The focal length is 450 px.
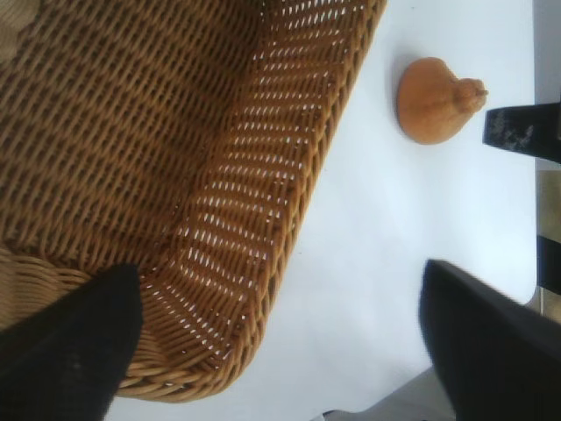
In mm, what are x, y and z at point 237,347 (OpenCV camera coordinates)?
(-24, 74, 225)

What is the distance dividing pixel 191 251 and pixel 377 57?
0.26 m

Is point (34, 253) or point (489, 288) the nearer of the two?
point (489, 288)

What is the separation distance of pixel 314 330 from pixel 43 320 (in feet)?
1.08

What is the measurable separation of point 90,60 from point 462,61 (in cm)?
40.7

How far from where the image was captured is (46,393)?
7.8 centimetres

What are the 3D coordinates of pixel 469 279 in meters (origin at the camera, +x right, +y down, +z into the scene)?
(0.043, 0.019, 0.106)

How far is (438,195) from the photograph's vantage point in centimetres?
49.9

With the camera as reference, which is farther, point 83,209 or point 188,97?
point 188,97

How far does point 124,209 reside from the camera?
0.27 meters

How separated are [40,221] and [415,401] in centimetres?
42.3

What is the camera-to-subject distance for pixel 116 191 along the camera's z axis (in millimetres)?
264

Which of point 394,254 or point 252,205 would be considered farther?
point 394,254

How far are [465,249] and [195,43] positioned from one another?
1.329ft

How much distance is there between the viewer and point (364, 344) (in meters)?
0.44

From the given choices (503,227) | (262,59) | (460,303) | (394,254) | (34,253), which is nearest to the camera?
(460,303)

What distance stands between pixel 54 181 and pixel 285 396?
0.832ft

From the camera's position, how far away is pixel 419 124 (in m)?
0.44

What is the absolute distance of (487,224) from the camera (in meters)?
0.57

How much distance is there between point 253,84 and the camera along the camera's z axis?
0.31m

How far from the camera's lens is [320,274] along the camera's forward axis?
39.6 cm

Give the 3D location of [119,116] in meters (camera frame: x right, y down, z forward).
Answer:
(-0.095, -0.047, 0.261)

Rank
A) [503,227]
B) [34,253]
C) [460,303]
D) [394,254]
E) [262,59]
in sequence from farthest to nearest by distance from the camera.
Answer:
[503,227], [394,254], [262,59], [34,253], [460,303]
